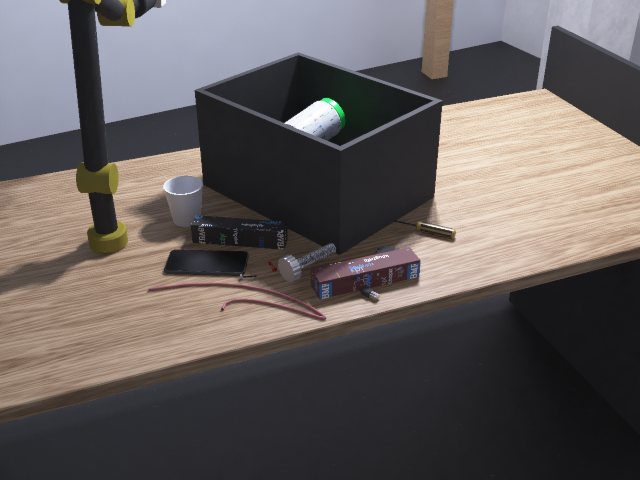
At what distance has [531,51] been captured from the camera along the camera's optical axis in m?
4.512

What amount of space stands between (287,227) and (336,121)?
0.245 metres

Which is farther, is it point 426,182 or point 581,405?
point 581,405

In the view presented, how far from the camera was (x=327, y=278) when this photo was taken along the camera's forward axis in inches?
54.91

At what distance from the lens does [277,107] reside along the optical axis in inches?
71.44

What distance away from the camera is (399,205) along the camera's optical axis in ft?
5.295

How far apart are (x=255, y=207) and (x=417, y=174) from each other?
0.337m

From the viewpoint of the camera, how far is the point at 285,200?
5.151 feet

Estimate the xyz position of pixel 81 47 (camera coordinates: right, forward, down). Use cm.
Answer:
(-40.6, 136.8, -32.8)

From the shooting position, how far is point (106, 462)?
204.9cm

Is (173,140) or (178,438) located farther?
(173,140)

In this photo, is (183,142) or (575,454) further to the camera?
(183,142)

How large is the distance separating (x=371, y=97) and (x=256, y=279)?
49.7cm

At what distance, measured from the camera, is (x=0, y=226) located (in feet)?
5.285

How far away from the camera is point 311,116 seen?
1626mm

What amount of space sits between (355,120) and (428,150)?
216 mm

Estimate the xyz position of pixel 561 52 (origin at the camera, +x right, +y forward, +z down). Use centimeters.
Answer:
(63.2, 210.4, -49.1)
